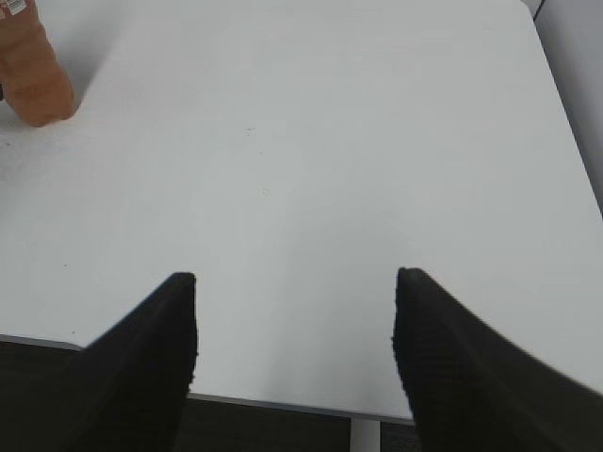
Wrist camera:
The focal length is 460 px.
Operator: Horizontal alignment with the bottle requires moving which way, left or right?
Robot: left
Operator: For this image, determine the depth of the bottle. I need it in inches. No need to be exact.
Robot: ~17 in
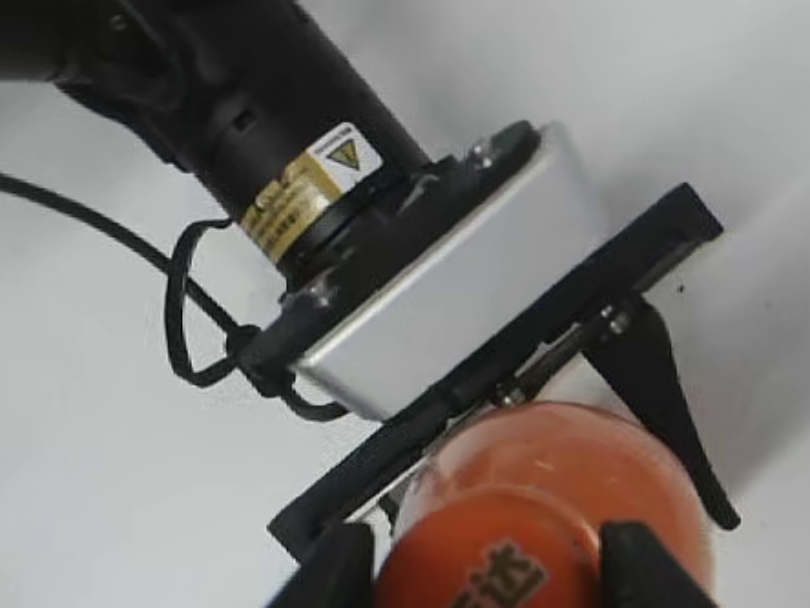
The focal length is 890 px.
Operator: Horizontal alignment with the label at (342, 159) requires moving which way, left or right?
Robot: left
Operator: For this image, determine the depth of the orange cap. I need it in inches. No need to be exact.
Robot: ~4 in
